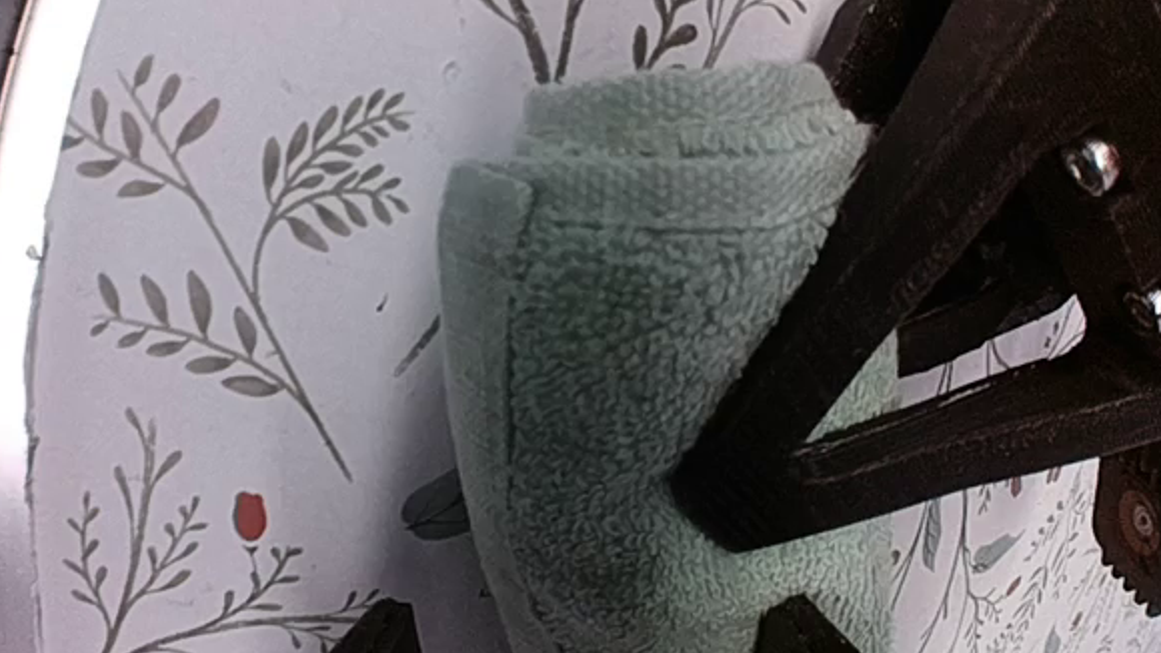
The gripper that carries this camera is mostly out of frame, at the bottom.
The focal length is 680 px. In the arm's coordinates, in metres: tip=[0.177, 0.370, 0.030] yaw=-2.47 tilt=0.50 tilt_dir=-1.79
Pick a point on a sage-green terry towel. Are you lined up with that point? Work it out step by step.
Sage-green terry towel: pixel (621, 263)
Where the gripper would land: (586, 628)
Error right in the picture ≈ -0.002 m
Error up in the picture ≈ 0.057 m
Picture right, in the arm's axes = (cos(yaw), sin(yaw)) = (cos(-2.47), sin(-2.47)) = (-0.783, -0.622)
Picture up, in the arm's axes = (-sin(yaw), cos(yaw)) = (0.622, -0.783)
Move = error right * picture right + error up * picture up = -0.002 * (-0.783, -0.622) + 0.057 * (0.622, -0.783) = (0.037, -0.043) m
New position = tip + move = (0.177, 0.370) + (0.037, -0.043) = (0.214, 0.327) m
Length of the move = sqrt(0.037^2 + (-0.043)^2) = 0.057 m
Lined up (within 0.02 m)? 0.057 >= 0.02, so no
